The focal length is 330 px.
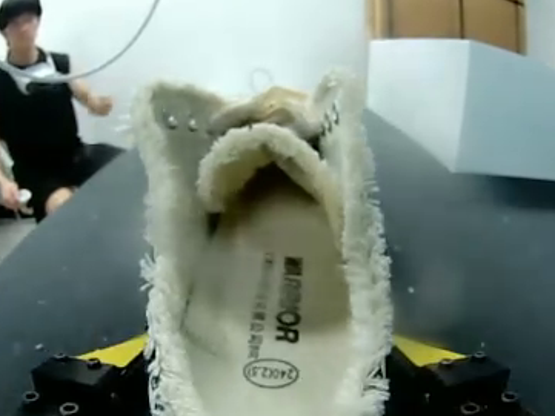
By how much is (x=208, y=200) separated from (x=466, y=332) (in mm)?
133

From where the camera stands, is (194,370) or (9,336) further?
(9,336)

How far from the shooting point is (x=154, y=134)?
0.366ft

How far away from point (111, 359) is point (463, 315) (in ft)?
0.502

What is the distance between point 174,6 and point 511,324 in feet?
5.225

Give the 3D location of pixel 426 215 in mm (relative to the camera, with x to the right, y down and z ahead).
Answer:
(113, 5, 229)

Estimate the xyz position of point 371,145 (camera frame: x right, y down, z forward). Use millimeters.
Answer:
(116, -79, 389)

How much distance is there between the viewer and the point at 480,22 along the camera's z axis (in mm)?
1087

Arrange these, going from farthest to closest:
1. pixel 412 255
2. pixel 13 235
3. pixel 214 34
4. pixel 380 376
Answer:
pixel 13 235
pixel 214 34
pixel 412 255
pixel 380 376

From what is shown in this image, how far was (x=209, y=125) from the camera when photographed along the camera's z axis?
158 mm

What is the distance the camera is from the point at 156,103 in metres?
0.121

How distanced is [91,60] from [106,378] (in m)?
1.737

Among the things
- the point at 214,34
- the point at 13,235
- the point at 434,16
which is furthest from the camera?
the point at 13,235

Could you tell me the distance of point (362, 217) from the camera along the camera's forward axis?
9.5cm

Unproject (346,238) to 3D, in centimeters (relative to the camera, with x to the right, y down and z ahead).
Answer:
(2.0, 0.9, 9.4)

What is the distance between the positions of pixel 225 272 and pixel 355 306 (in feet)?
0.203

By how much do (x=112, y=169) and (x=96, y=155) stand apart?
3.361ft

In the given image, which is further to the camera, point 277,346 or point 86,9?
point 86,9

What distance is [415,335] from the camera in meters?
0.129

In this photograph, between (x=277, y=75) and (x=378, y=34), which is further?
(x=277, y=75)

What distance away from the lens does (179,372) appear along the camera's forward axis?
0.235 ft

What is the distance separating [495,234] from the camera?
20.2 cm

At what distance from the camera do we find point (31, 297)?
147 mm
